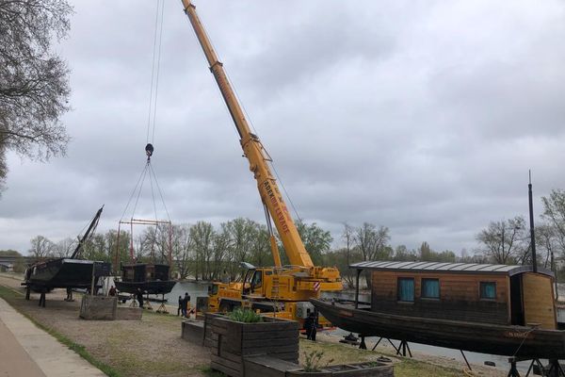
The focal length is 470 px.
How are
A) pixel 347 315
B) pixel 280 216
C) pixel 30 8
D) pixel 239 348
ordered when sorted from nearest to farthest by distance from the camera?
pixel 239 348, pixel 30 8, pixel 347 315, pixel 280 216

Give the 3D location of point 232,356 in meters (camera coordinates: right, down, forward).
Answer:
(-0.81, 2.69, 7.57)

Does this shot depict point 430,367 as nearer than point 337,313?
Yes

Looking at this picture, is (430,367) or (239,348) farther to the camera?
(430,367)

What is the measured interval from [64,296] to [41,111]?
24027 millimetres

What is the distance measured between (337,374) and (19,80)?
9.84 meters

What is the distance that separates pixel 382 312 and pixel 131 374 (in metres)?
9.65

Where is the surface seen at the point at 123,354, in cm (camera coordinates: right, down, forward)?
(-333, 349, 993)

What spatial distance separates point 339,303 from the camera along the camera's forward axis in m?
19.2

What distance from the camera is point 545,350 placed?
467 inches

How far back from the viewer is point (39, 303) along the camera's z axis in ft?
76.9

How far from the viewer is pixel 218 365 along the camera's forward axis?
7914 mm

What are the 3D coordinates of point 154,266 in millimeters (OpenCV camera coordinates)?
(-9372, 5706, 34750)

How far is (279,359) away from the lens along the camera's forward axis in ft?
24.3

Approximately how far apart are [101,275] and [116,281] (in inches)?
506

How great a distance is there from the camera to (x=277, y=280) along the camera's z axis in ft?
61.2

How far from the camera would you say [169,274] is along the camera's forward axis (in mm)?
35438

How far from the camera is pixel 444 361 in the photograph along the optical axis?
15711 millimetres

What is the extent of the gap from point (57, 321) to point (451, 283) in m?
12.8

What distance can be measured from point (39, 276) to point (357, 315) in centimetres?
1750

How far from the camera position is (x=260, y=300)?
1856cm

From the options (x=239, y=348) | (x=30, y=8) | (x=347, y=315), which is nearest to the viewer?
(x=239, y=348)

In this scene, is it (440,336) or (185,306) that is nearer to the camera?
(440,336)
